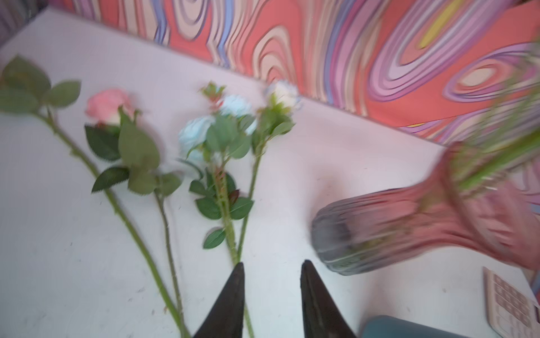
The range from the camera to the spot at (x=150, y=121) is thirty-one centimetres.
Looking at the spot at (x=262, y=270) and the spot at (x=53, y=15), the camera sits closer to the spot at (x=262, y=270).
From the camera's viewpoint, the closer of the spot at (x=156, y=155) and the spot at (x=319, y=202) is the spot at (x=156, y=155).
Comparing how far the spot at (x=125, y=280) and the spot at (x=195, y=60) are from the camera, the farther is the spot at (x=195, y=60).
